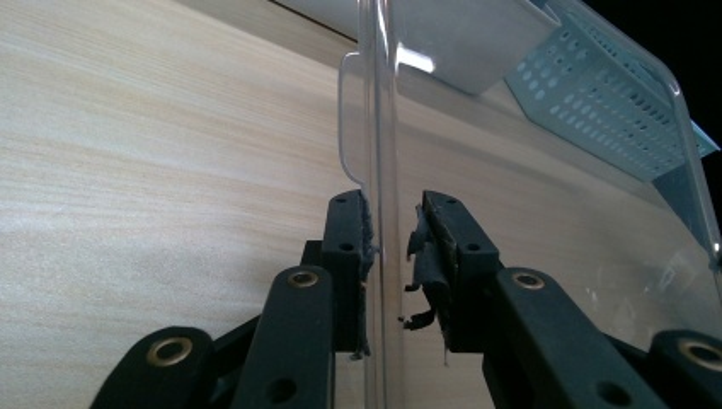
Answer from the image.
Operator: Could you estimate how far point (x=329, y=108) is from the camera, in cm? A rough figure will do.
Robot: About 19 centimeters.
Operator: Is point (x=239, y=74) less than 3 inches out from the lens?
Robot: No.
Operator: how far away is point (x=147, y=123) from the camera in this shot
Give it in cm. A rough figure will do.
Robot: About 13 centimeters.
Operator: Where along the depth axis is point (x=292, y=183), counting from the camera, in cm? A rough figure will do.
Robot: About 15 centimeters.
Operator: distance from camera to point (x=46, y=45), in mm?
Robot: About 123 millimeters.
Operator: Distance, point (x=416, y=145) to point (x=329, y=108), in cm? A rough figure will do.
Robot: About 6 centimeters.
